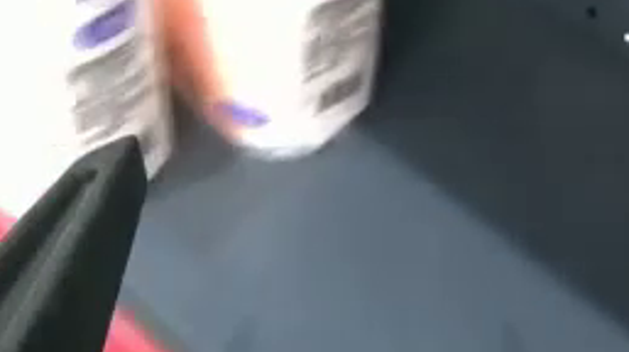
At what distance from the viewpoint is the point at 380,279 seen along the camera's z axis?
13.49 inches

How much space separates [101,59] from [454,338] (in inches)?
6.81

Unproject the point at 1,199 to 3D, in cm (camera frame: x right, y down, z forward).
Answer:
(-12.4, 0.9, 33.4)

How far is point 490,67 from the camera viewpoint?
434 mm

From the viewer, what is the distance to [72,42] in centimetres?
26.4

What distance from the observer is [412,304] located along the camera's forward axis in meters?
0.336

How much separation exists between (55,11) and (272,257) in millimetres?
139

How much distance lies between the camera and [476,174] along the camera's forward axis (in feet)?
1.264

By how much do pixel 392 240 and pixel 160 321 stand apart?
0.104m

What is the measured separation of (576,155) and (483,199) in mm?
62

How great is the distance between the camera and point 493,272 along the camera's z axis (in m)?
0.352

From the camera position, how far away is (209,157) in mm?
374

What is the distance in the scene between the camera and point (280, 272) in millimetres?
339

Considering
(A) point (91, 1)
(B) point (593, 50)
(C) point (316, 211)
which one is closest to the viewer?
(A) point (91, 1)

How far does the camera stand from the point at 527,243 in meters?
0.364

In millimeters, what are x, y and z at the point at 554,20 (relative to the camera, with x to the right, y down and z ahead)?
(139, -91, 464)

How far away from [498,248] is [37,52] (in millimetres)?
208

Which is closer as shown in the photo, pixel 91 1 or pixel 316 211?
pixel 91 1

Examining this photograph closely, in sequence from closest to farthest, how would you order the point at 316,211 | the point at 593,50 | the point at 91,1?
the point at 91,1 → the point at 316,211 → the point at 593,50

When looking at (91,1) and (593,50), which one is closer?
(91,1)

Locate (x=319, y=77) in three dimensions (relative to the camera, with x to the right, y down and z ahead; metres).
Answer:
(0.002, -0.042, 0.346)

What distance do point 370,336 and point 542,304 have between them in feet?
0.259
